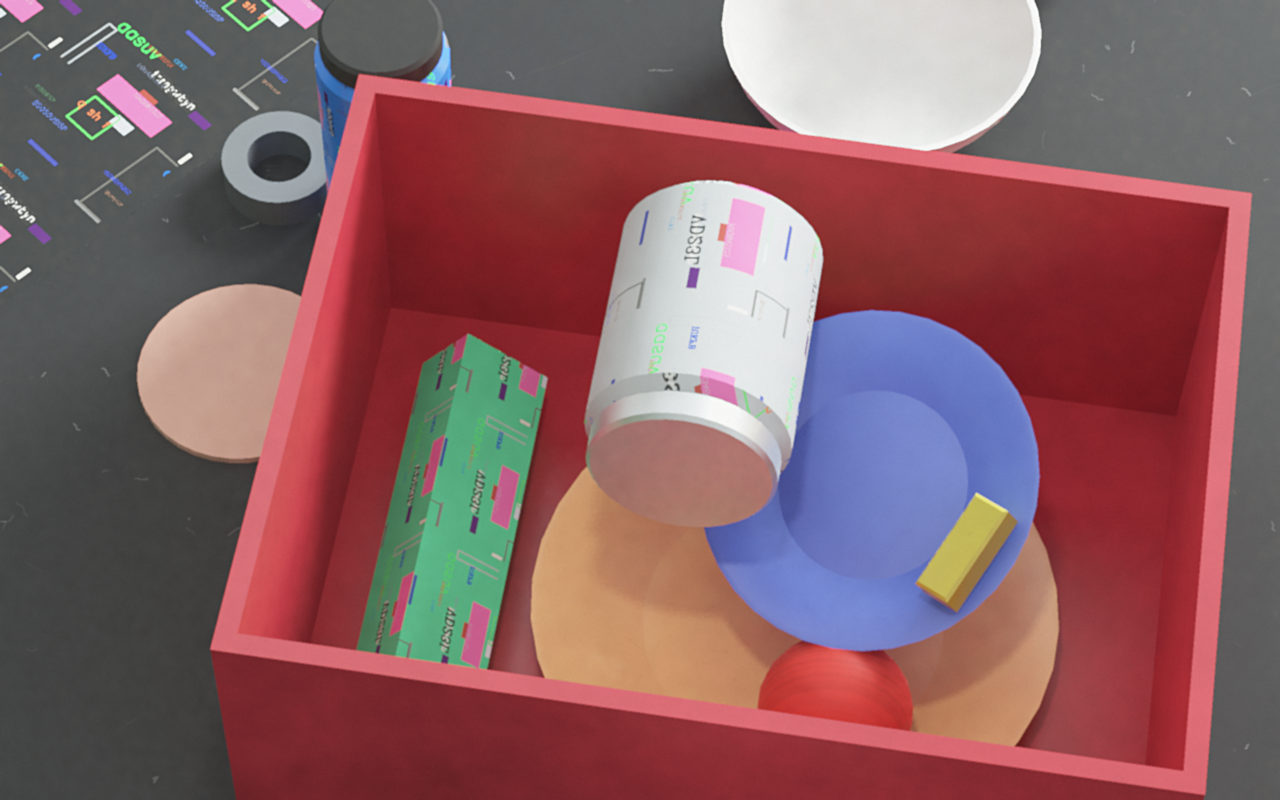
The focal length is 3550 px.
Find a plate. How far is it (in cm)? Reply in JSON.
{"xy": [882, 483], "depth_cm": 156.4}
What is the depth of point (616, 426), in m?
1.472
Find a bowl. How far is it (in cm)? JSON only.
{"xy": [884, 66], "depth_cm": 181.0}
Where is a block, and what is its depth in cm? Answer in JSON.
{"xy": [966, 552], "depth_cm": 152.0}
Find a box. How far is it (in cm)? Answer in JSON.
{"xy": [454, 508], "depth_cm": 160.1}
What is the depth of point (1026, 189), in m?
1.568
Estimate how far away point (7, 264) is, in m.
2.557
